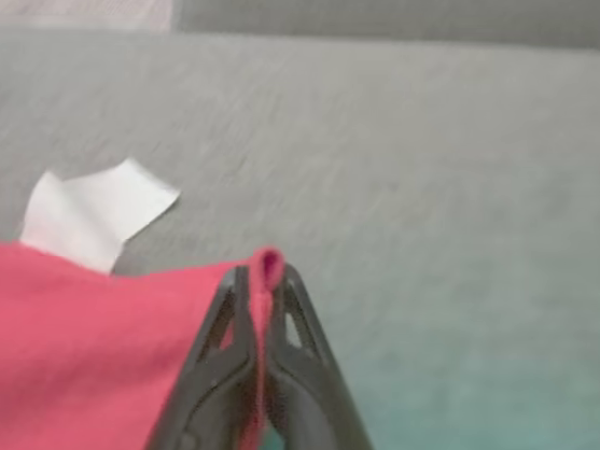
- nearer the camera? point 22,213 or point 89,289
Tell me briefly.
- Between point 22,213 and point 89,289, the one closer to the camera is point 89,289.
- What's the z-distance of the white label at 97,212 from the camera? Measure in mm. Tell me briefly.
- In this image, the depth of the white label at 97,212 is roughly 146 millimeters.
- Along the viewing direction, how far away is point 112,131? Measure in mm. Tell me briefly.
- The distance from the camera to point 112,131 is 172 millimeters.
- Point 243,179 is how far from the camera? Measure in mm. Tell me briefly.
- The depth of point 243,179 is 153 millimeters.
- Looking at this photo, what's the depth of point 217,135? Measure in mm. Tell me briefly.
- From the lens, point 217,135 is about 167 millimeters away.
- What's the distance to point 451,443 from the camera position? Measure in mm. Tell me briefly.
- Measured from the camera, point 451,443 is 102 millimeters away.
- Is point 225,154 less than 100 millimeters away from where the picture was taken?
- no
